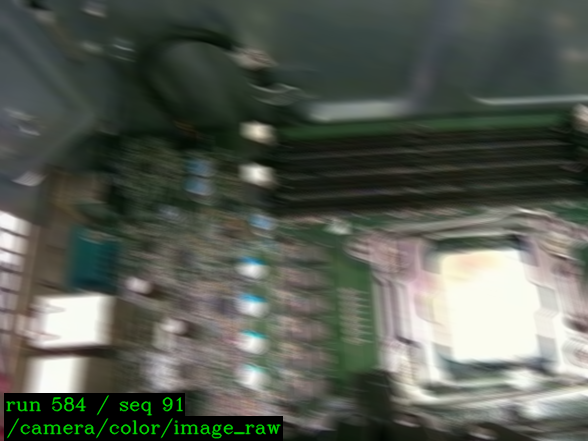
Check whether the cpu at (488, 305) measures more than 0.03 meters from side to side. Yes.
